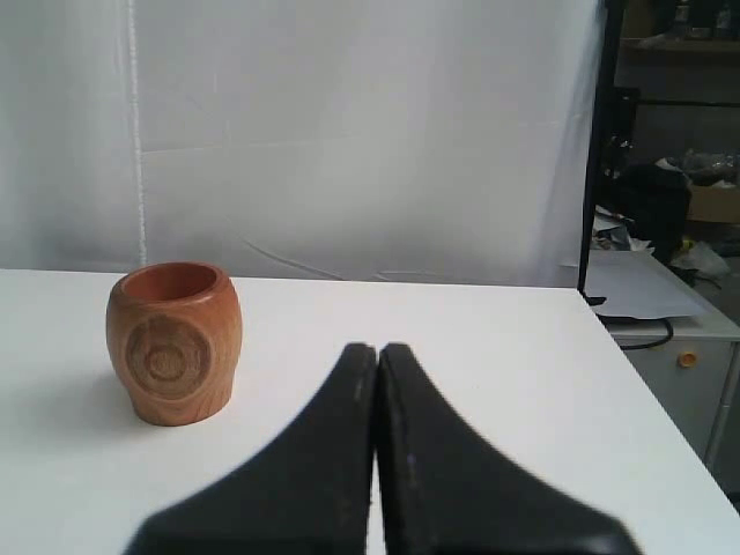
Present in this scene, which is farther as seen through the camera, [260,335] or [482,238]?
[482,238]

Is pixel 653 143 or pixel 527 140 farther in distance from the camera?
pixel 653 143

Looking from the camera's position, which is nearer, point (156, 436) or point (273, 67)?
point (156, 436)

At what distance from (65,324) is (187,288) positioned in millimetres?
219

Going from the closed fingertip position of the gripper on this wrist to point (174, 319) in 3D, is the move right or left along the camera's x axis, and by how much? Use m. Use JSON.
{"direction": "left", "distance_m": 0.148}

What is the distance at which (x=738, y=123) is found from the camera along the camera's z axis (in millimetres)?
3131

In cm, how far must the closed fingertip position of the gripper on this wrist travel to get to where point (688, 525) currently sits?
37.6

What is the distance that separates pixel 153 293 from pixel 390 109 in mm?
417

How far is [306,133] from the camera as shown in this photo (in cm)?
78.5

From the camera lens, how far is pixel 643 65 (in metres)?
3.060

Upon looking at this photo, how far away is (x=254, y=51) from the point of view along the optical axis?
2.441ft

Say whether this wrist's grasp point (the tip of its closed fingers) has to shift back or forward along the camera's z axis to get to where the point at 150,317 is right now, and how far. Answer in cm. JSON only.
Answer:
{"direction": "forward", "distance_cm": 30.7}

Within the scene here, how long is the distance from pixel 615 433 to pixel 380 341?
240mm

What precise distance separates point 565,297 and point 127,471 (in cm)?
53.9

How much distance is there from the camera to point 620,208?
300.9cm

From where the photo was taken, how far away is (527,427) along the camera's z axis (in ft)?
1.587

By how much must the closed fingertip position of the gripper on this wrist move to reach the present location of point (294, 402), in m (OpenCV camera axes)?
(-0.068, 0.098, 0.386)

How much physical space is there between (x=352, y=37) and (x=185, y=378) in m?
0.488

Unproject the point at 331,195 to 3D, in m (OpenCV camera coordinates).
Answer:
(-0.054, -0.084, 0.818)

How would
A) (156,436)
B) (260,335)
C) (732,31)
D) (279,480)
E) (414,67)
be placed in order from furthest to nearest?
(732,31) → (414,67) → (260,335) → (156,436) → (279,480)

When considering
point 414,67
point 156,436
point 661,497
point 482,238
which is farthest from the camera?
point 482,238

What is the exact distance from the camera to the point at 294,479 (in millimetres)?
66

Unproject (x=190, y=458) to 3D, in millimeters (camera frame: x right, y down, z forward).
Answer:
(-137, 156, 438)

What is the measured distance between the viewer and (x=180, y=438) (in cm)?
46.0

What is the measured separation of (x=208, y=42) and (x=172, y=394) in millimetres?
482

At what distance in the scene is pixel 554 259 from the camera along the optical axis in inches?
33.33

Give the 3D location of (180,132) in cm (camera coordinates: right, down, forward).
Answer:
(-25.8, -16.7, 78.5)
